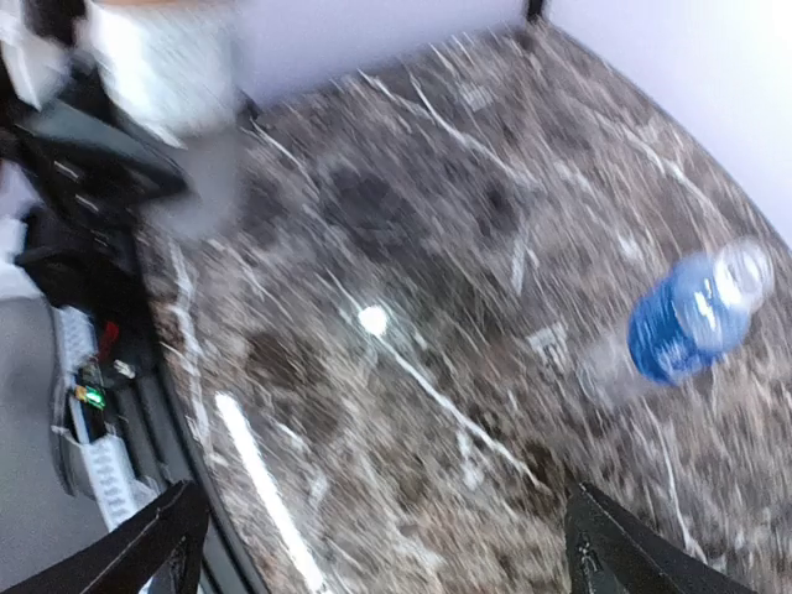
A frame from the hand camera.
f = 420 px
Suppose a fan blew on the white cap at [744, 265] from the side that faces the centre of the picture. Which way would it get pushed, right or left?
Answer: right
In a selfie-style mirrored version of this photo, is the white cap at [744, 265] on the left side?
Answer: yes
